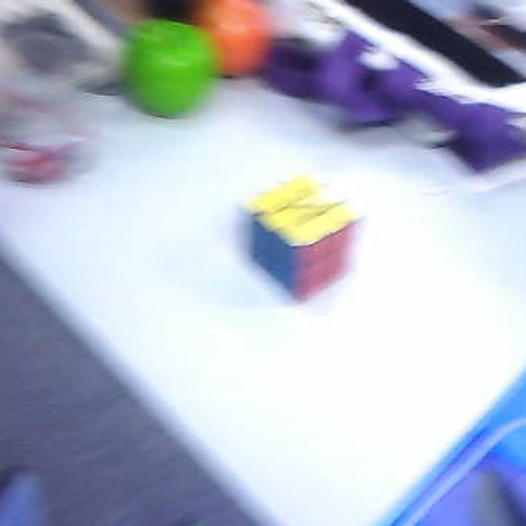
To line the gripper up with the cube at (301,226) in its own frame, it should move 0.2 in to the left and 6.5 in down.
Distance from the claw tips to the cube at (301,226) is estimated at 14.6 in.
